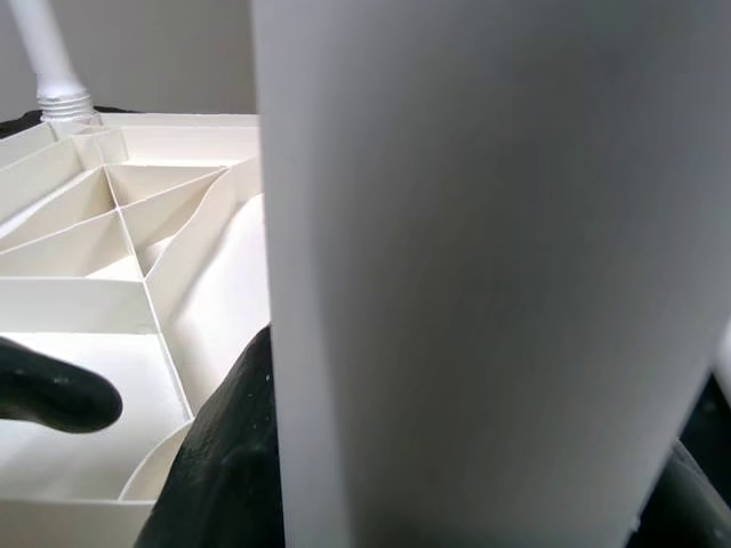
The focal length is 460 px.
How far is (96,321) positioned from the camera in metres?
0.26

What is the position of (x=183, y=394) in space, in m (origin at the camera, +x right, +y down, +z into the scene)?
(-0.082, 0.059, 0.212)

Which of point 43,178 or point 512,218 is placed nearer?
point 512,218

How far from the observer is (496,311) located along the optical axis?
55 millimetres

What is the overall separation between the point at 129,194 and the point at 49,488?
0.31m

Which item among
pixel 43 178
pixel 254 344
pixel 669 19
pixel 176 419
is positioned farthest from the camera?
pixel 43 178

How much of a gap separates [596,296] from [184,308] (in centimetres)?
26.8

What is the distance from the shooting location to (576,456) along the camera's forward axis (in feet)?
0.20

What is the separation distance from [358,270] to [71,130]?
0.54 metres

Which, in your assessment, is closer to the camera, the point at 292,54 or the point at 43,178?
the point at 292,54

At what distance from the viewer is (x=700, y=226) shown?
0.05 m

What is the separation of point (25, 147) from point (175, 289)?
307 mm

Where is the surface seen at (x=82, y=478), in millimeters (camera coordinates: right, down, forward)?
(-104, 79, 173)

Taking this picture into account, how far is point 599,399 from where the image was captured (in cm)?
5.9

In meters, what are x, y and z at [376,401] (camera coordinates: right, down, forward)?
(0.002, 0.018, 0.061)

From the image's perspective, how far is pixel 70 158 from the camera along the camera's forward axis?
0.46m

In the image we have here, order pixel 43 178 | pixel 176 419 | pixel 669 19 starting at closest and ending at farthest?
pixel 669 19
pixel 176 419
pixel 43 178

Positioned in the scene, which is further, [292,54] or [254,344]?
[254,344]

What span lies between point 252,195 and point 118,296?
8.27 inches

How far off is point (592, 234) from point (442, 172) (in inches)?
0.71

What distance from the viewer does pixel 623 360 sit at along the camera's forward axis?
0.06 metres

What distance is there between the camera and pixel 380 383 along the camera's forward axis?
61mm

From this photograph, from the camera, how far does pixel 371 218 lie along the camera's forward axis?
0.06 m
